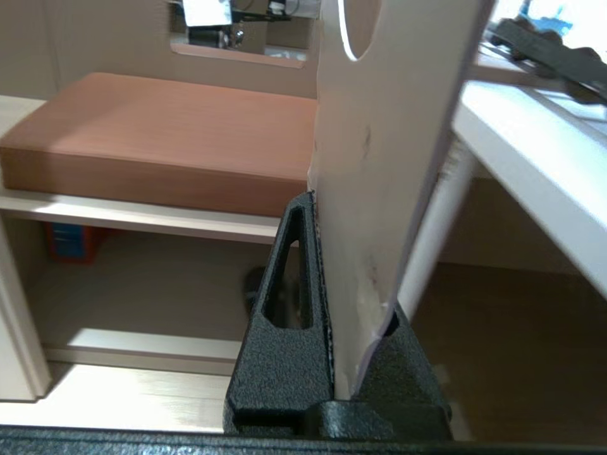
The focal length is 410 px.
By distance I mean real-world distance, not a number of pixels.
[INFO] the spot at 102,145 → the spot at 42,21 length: 49.7 cm.
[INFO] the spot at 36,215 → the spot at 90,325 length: 34.7 cm.
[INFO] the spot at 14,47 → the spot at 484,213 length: 138.6 cm.
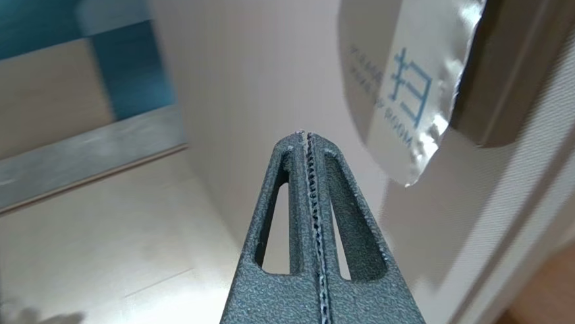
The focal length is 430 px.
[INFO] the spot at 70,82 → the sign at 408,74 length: 181.1 cm.
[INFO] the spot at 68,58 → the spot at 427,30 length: 198.5 cm.
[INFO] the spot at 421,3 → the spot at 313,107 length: 24.5 cm.
